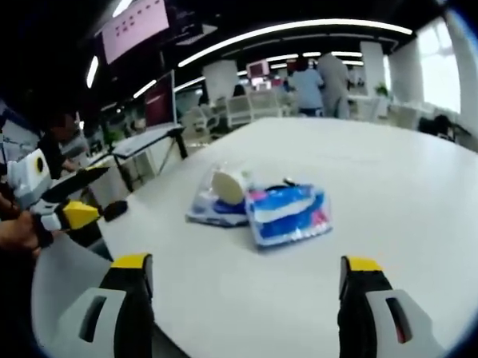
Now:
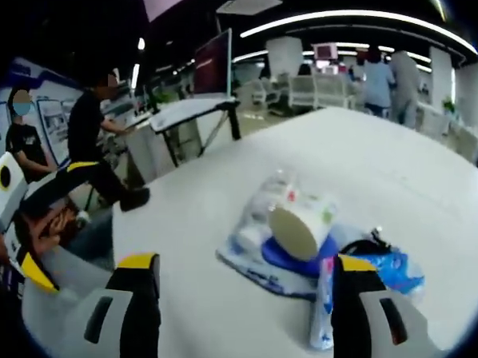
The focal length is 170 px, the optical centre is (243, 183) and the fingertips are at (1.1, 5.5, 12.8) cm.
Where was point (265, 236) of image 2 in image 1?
[215, 199]
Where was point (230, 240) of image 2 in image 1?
[193, 207]
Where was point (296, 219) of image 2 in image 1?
[226, 176]
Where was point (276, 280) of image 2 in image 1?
[225, 219]
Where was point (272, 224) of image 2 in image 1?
[216, 189]
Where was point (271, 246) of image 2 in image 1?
[219, 204]
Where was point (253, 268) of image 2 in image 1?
[210, 216]
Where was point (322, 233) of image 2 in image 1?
[245, 183]
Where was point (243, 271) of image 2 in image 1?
[204, 220]
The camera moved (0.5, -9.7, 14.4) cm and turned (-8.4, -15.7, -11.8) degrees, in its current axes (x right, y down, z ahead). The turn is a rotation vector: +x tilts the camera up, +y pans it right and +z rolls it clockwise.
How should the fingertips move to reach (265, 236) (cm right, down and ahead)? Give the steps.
In image 1: (215, 199)
Lens distortion: small
With the camera's turn undone = (215, 199) rotated by (8.4, 15.7, 11.8) degrees = (262, 173)
Disparity in y = 173 - 236 = -63 px
Pixels from centre = 173 - 183 = -10 px
Depth = (focal length * move down - pixels from centre * move ahead) / disparity = (170 * (-9.7) - (-10) * 14.4) / (-63) = (-1649 - (-144)) / (-63) = -1505 / (-63) = 23.9 cm
Right of the camera: about 3.2 cm
Down from the camera: about 7.8 cm
From the fingertips = (right, down, depth) - fingertips = (3.2, 7.8, 23.9) - (1.1, 5.5, 12.8) = (2.1, 2.3, 11.1) cm
Would the fingertips close on that exact spot? no
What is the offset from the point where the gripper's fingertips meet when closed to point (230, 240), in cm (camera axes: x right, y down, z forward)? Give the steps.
In image 1: (193, 207)
Lens distortion: small
With the camera's turn undone = (193, 207) rotated by (8.4, 15.7, 11.8) degrees = (240, 176)
Disparity in y = 176 - 240 = -64 px
Pixels from centre = 176 - 183 = -7 px
Depth = (focal length * move down - pixels from centre * move ahead) / disparity = (170 * (-9.7) - (-7) * 14.4) / (-64) = (-1649 - (-100.8)) / (-64) = -1548.2 / (-64) = 24.2 cm
Right of the camera: about -2.0 cm
Down from the camera: about 8.6 cm
From the fingertips = (right, down, depth) - fingertips = (-2.0, 8.6, 24.2) - (1.1, 5.5, 12.8) = (-3.1, 3.1, 11.4) cm
Would the fingertips close on that exact spot? no
